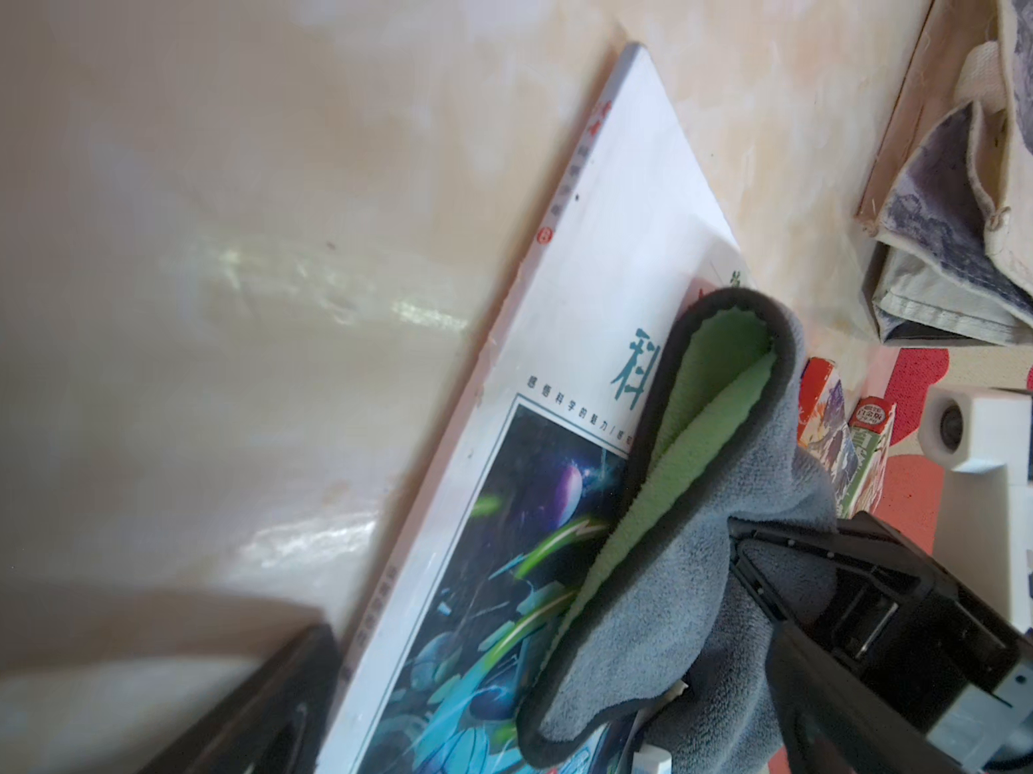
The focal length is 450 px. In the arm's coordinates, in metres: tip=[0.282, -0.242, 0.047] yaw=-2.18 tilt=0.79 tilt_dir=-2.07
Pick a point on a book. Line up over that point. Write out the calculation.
Book: pixel (632, 250)
Where the gripper would land: (468, 566)
Gap right in the picture: about 0.065 m
Gap up in the picture: about 0.069 m
Picture right, in the arm's axes = (cos(yaw), sin(yaw)) = (cos(-2.18), sin(-2.18)) = (-0.572, -0.820)
Picture up, in the arm's axes = (-sin(yaw), cos(yaw)) = (0.820, -0.572)
Move = gap right * picture right + gap up * picture up = 0.065 * (-0.572, -0.820) + 0.069 * (0.820, -0.572) = (0.019, -0.093) m
Target = tip + move = (0.282, -0.242) + (0.019, -0.093) = (0.301, -0.335) m
Length of the move = sqrt(0.019^2 + (-0.093)^2) = 0.095 m
Lined up already (within 0.02 m)? 0.095 >= 0.02, so no
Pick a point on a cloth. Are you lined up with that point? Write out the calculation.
Cloth: pixel (663, 618)
Where the gripper would land: (468, 566)
Gap right in the picture: about 0.059 m
Gap up in the picture: about -0.045 m
Picture right, in the arm's axes = (cos(yaw), sin(yaw)) = (cos(-2.18), sin(-2.18)) = (-0.572, -0.820)
Picture up, in the arm's axes = (-sin(yaw), cos(yaw)) = (0.820, -0.572)
Move = gap right * picture right + gap up * picture up = 0.059 * (-0.572, -0.820) + (-0.045) * (0.820, -0.572) = (-0.071, -0.023) m
Target = tip + move = (0.282, -0.242) + (-0.071, -0.023) = (0.211, -0.265) m
Length of the move = sqrt((-0.071)^2 + (-0.023)^2) = 0.075 m
Lined up (within 0.02 m)? 0.075 >= 0.02, so no
